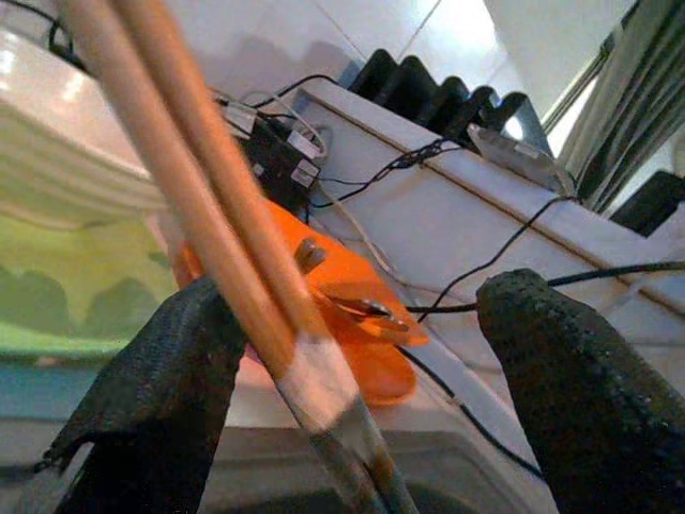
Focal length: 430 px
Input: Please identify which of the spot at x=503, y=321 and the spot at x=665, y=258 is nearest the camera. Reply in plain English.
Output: The spot at x=503, y=321, by the look of it.
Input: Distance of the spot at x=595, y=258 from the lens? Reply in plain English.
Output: Roughly 40.1cm.
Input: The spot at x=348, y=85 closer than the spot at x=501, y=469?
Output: no
